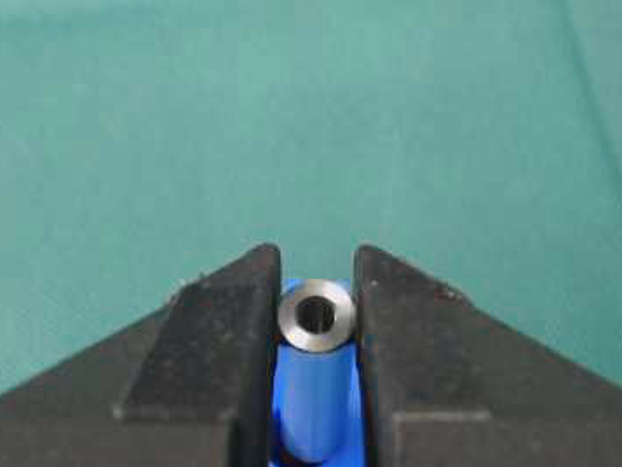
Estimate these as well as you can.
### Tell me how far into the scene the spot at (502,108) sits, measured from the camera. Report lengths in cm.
29.7

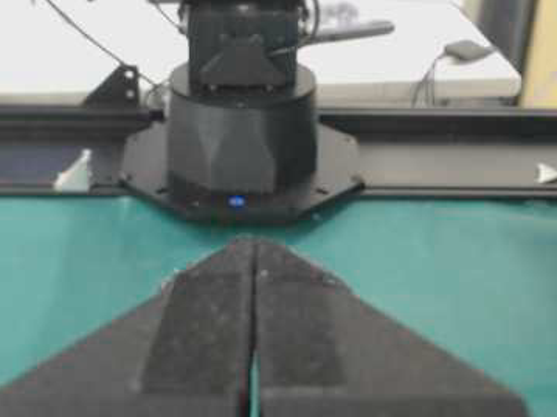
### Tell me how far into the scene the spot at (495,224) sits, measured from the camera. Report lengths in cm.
79.9

